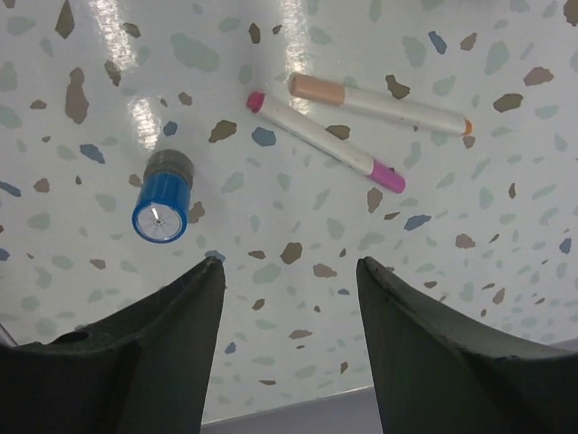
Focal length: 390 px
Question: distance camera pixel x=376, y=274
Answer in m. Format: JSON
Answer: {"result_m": 0.119}

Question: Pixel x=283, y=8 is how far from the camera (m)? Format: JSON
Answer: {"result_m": 0.208}

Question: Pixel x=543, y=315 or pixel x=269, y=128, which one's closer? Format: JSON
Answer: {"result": "pixel x=269, y=128"}

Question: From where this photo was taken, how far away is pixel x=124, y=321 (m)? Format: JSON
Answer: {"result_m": 0.084}

